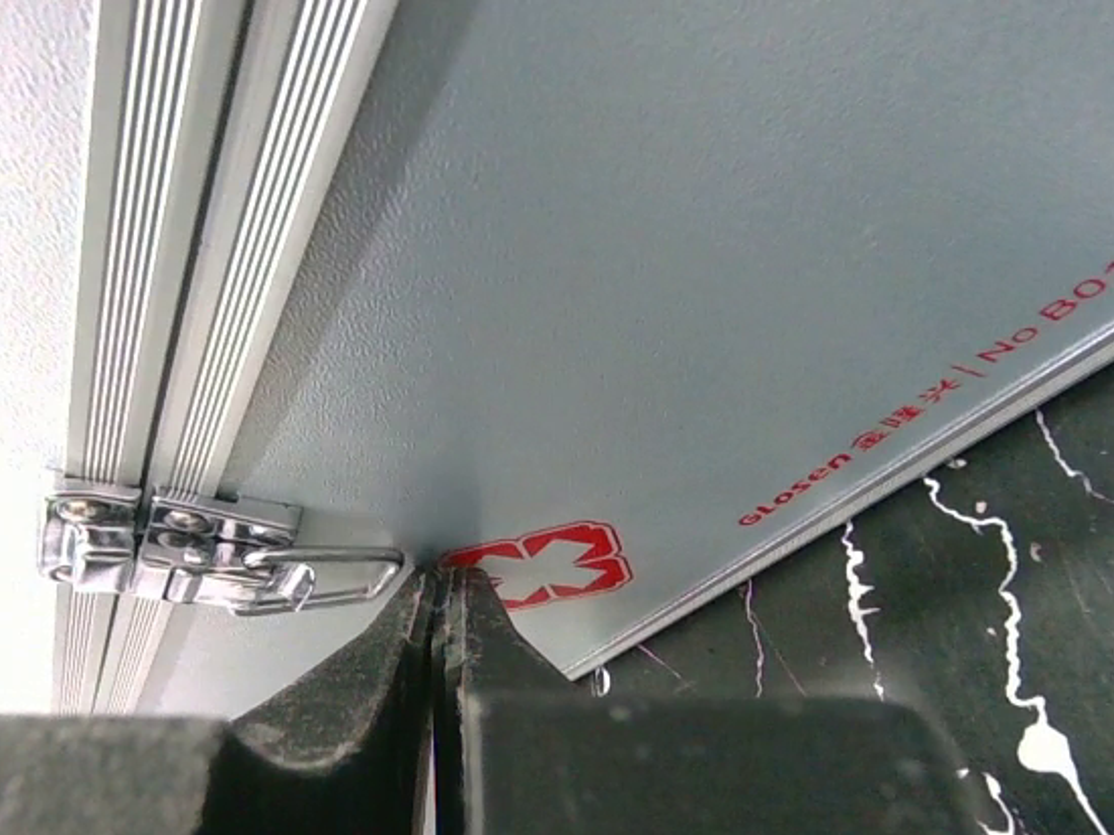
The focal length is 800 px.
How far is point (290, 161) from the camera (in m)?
0.07
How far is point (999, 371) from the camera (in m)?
0.11
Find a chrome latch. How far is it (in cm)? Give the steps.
Pixel: (227, 556)
Edges: (42, 533), (396, 575)
Size in the image = sqrt((396 - 42)^2 + (575 - 533)^2) = 356 px
Actual size: about 5.6 cm
Distance = focal length * actual size / size in the image = 800 * 5.6 / 356 = 12.6 cm
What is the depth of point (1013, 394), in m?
0.11
